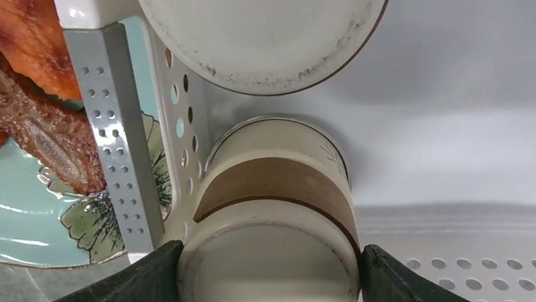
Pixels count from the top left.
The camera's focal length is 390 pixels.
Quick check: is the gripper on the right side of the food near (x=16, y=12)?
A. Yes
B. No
A.
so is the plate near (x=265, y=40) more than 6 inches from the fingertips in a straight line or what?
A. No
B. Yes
A.
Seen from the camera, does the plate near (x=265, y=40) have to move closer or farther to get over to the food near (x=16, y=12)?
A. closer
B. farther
B.
